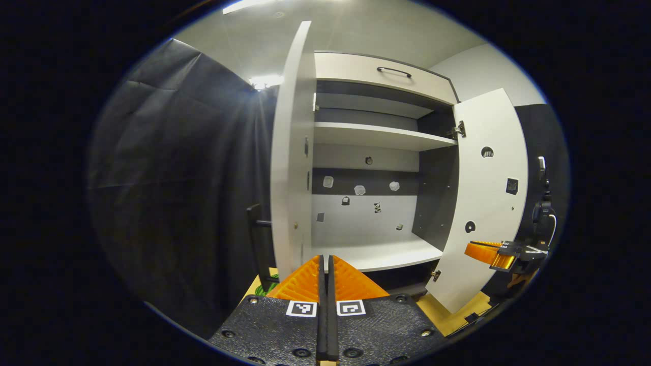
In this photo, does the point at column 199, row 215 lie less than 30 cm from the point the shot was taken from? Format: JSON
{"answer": false}
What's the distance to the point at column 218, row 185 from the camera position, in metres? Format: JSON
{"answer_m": 0.621}
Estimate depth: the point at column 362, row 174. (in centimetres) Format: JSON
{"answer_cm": 58.3}
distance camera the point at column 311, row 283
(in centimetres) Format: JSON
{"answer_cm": 9.2}
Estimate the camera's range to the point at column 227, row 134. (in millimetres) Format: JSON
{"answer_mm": 633}
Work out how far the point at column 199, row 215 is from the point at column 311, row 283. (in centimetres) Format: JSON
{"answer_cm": 68.0}
